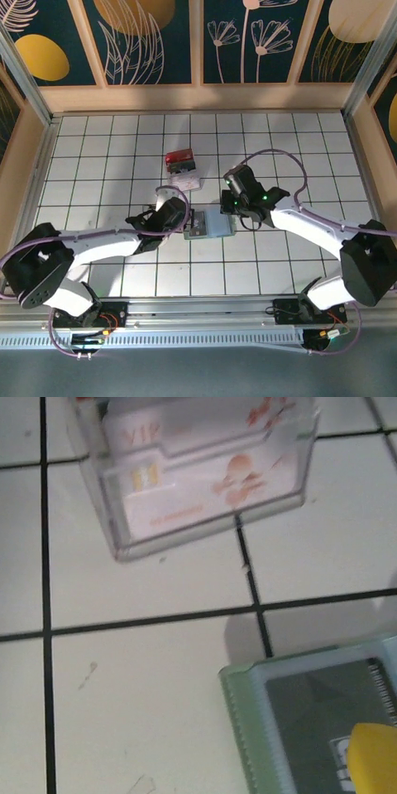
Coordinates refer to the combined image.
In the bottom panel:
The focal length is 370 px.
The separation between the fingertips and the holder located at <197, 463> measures 5 inches.
